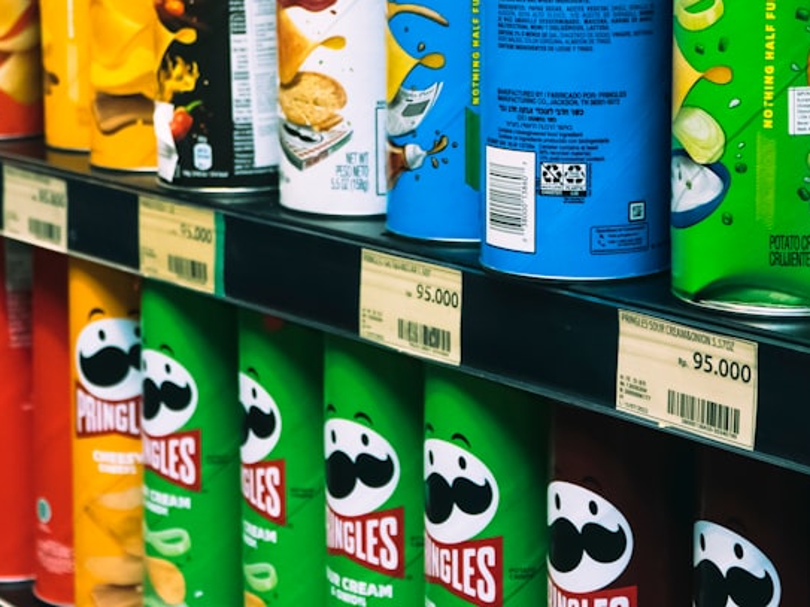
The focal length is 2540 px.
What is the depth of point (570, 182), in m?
1.082
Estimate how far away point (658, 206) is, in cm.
109.6
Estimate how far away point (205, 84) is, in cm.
128.5
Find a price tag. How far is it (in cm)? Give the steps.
Location: (688, 379)
Edges: (618, 342), (757, 416)
Apparent span = √((757 − 618)² + (416 − 342)²) = 157 px
Real span ≈ 6.5 cm
Depth = focal length × real span ÷ apparent span = 2540 × 6.5 ÷ 157 = 105.2 cm
